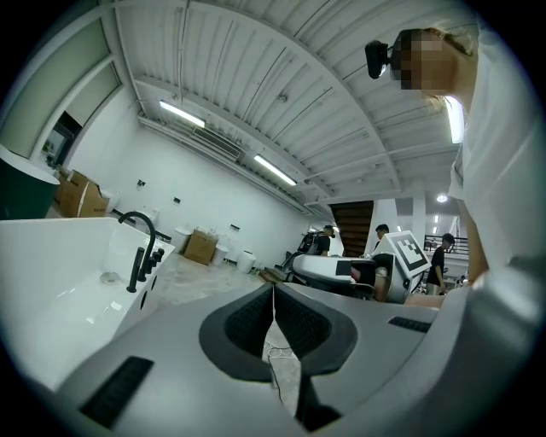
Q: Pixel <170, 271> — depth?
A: 60.6 inches
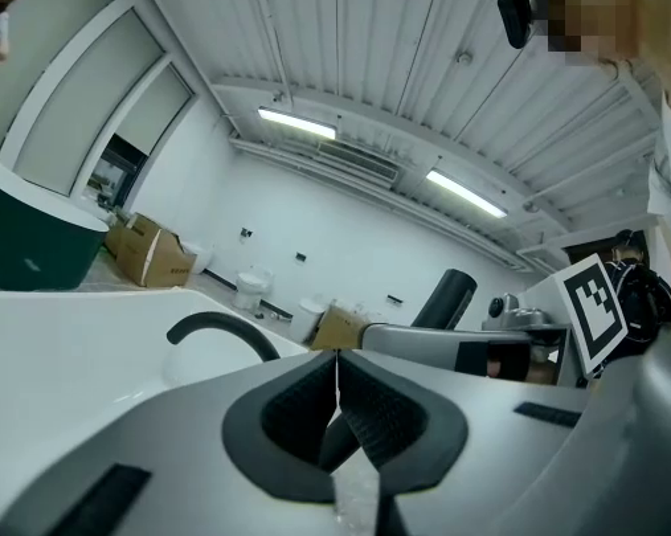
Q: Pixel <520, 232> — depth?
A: 100.6 inches
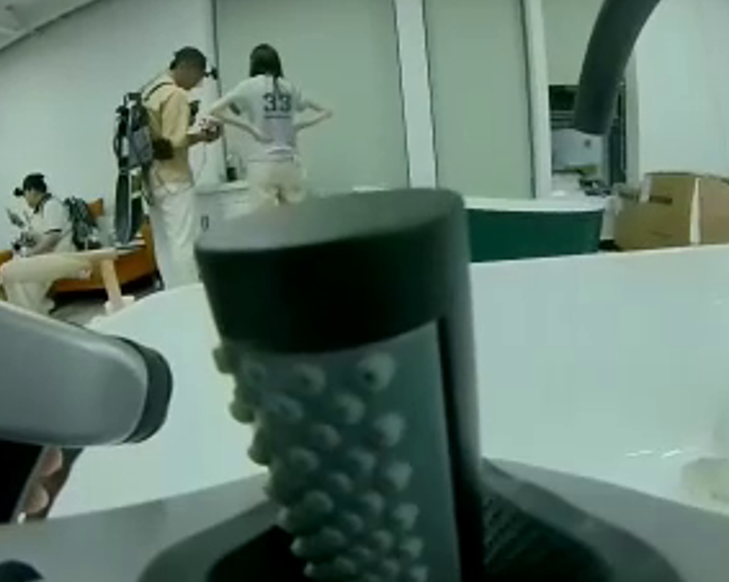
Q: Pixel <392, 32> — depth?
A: 106.0 inches
